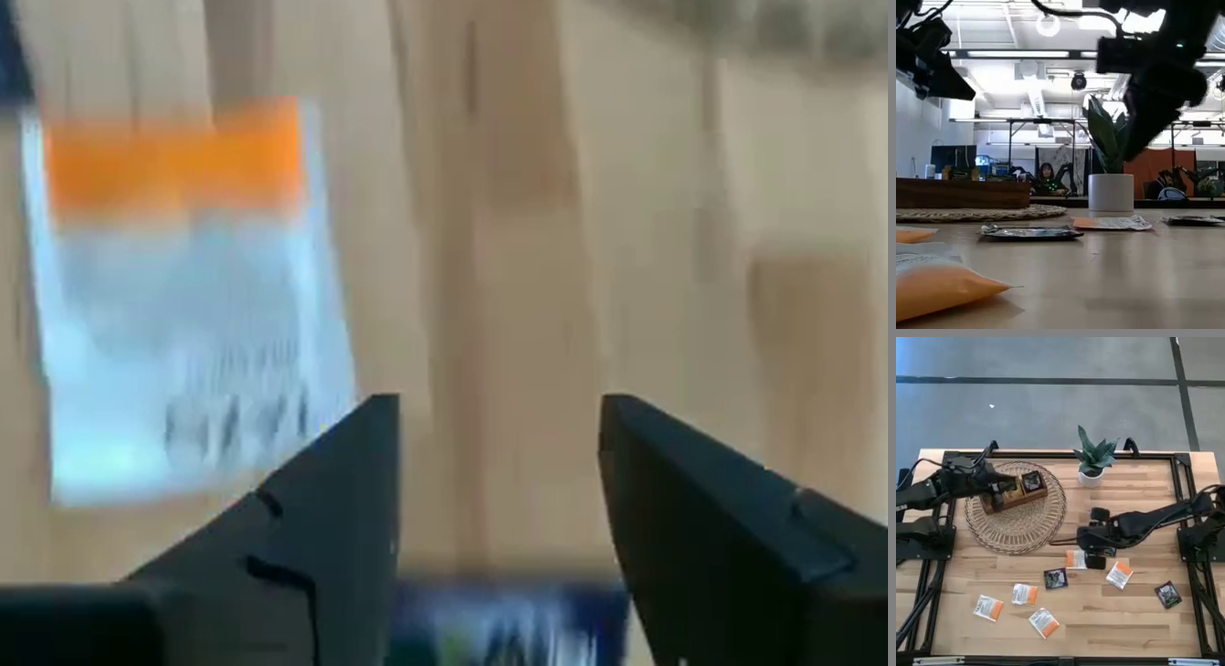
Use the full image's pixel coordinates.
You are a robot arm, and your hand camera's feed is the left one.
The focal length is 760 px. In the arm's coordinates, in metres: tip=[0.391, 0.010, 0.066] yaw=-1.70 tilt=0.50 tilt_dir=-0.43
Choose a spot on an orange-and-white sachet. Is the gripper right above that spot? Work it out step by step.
Orange-and-white sachet: at (185, 293)
Spot straight below the gripper: (440, 404)
Offset right in the picture: about -0.058 m
Offset up in the picture: about 0.025 m
Picture right, in the arm's axes = (cos(yaw), sin(yaw)) = (cos(-1.70), sin(-1.70)) = (-0.129, -0.992)
Picture up, in the arm's axes = (-sin(yaw), cos(yaw)) = (0.992, -0.129)
Move = offset right * picture right + offset up * picture up = -0.058 * (-0.129, -0.992) + 0.025 * (0.992, -0.129) = (0.032, 0.054) m
Goal = tip + move = (0.391, 0.010) + (0.032, 0.054) = (0.423, 0.064) m
Length of the move = sqrt(0.032^2 + 0.054^2) = 0.063 m
Lined up (within 0.02 m)? 0.063 >= 0.02, so no
